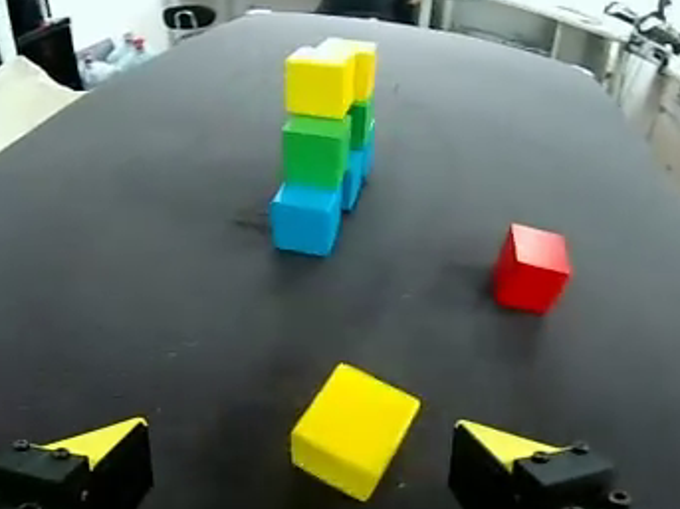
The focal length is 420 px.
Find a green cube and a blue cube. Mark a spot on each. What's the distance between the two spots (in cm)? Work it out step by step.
Green cube: at (316, 145), depth ≈ 19.3 cm
Blue cube: at (304, 214), depth ≈ 20.3 cm
Offset in the image plane ≈ 3.3 cm
Depth offset = 20.3 - 19.3 = 1.0 cm
Straight-line distance = sqrt(offset in the image plane^2 + depth offset^2) = sqrt(3.3^2 + 1.0^2) = 3.4 cm
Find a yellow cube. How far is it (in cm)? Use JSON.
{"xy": [351, 428], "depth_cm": 12.1}
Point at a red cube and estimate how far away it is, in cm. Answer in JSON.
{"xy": [532, 270], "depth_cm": 17.4}
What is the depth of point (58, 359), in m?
0.170
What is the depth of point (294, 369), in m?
0.171
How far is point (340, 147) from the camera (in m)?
0.191
